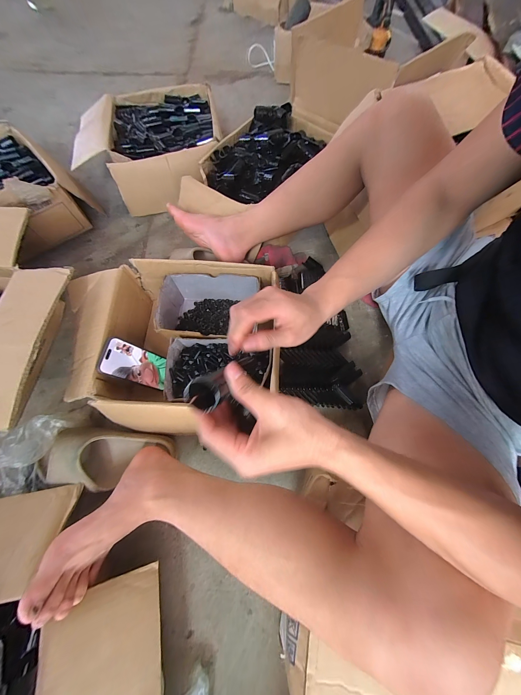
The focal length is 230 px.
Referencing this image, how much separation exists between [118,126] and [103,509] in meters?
0.974

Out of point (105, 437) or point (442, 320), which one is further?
point (105, 437)

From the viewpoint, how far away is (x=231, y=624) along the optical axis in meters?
0.385

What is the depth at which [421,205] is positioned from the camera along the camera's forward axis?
292 mm

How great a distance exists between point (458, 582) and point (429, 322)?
0.345 m

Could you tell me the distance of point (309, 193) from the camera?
1.614 feet

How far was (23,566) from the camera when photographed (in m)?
0.317

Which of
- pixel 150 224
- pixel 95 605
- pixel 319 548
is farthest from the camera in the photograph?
pixel 150 224

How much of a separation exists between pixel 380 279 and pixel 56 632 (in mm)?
619

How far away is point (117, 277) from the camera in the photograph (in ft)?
1.564

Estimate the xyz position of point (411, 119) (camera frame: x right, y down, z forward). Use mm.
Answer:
(258, -388, 395)

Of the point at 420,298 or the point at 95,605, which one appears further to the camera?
the point at 420,298

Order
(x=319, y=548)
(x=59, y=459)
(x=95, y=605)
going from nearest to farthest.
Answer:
(x=319, y=548) < (x=95, y=605) < (x=59, y=459)

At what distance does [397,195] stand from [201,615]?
79.6cm

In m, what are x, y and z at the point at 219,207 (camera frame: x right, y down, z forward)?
(-0.104, -0.354, 0.585)

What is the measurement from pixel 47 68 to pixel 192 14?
866 millimetres

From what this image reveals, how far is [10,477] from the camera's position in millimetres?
431

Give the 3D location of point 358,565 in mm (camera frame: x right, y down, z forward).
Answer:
(104, 232, 246)

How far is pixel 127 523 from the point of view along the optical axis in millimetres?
341

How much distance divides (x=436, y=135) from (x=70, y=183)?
84.1cm

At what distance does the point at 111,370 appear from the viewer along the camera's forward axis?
0.417m

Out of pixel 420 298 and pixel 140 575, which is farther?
pixel 420 298

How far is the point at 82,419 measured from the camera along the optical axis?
1.559 feet
